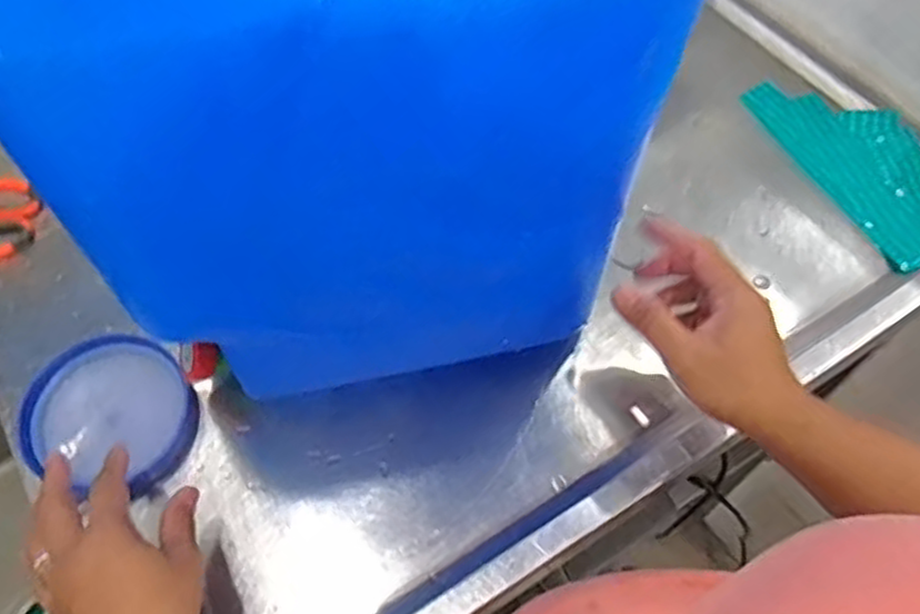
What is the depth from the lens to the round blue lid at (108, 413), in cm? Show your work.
Opposite edges: (18, 417), (200, 417)
Physical span across the view ≈ 13.4 cm
Apparent span = 200 - 18 = 182 px
Focal length ≈ 750 px
Depth = focal length · physical span / apparent span = 750 · 13.4 / 182 = 55.2 cm
